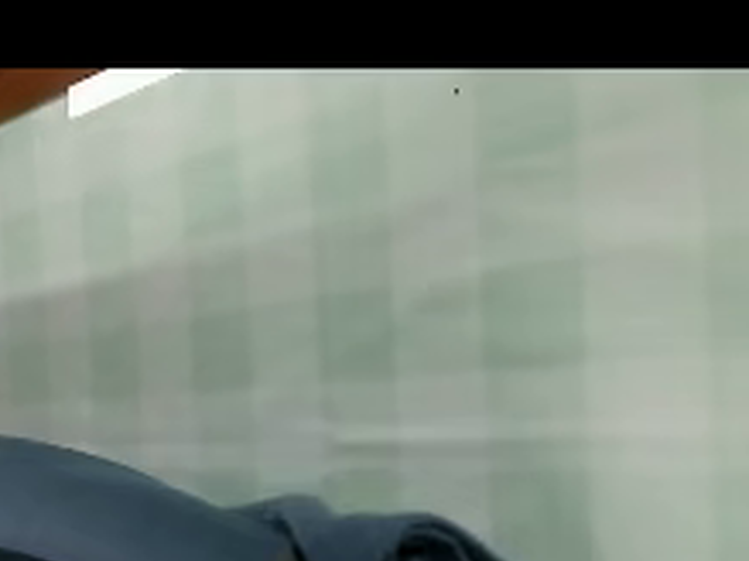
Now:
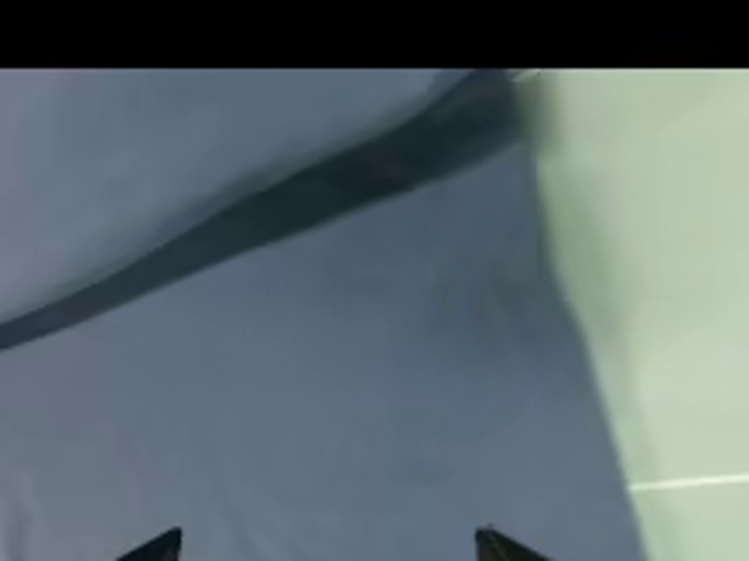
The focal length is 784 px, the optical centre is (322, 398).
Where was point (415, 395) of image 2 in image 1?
out of view
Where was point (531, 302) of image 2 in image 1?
out of view
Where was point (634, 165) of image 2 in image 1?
out of view
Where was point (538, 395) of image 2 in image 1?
out of view
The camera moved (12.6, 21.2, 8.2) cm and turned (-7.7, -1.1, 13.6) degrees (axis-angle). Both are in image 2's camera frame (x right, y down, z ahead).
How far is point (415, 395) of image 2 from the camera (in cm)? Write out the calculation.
In image 1: out of view, so can't triangulate
Estimated depth: about 25.2 cm
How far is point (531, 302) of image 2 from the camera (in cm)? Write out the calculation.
In image 1: out of view, so can't triangulate
Estimated depth: about 22.1 cm
